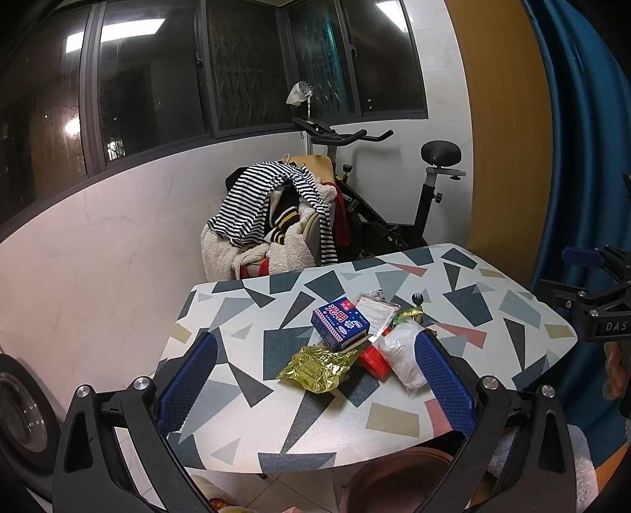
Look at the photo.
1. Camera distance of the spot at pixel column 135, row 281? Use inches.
35.9 in
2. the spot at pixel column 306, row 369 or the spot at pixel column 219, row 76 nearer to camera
the spot at pixel column 306, row 369
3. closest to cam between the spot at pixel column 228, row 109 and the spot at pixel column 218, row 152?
the spot at pixel column 218, row 152
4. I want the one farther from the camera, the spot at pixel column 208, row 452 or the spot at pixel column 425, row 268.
the spot at pixel column 425, row 268
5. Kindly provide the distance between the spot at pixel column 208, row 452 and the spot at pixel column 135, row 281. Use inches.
37.2 in
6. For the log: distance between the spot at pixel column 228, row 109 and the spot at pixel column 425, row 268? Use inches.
60.5 in
